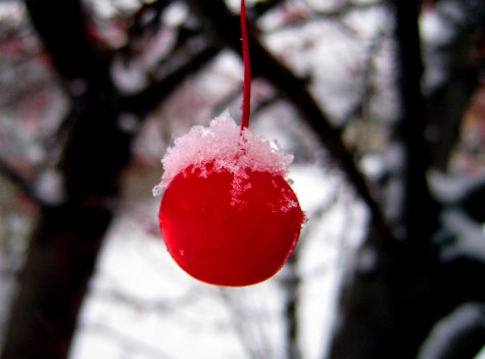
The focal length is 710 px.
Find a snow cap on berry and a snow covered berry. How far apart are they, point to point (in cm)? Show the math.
Snow cap on berry: pixel (223, 152), depth ~ 5.0 cm
Snow covered berry: pixel (227, 205), depth ~ 4.7 cm
Difference across the image ~ 0.4 cm
Depth difference = 5.0 - 4.7 = 0.3 cm
Straight-line distance = sqrt(difference across the image**2 + depth difference**2) = sqrt(0.4**2 + 0.3**2) = 0.5 cm
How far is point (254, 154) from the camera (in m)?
0.050
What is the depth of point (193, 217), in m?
0.048
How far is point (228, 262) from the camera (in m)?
0.048
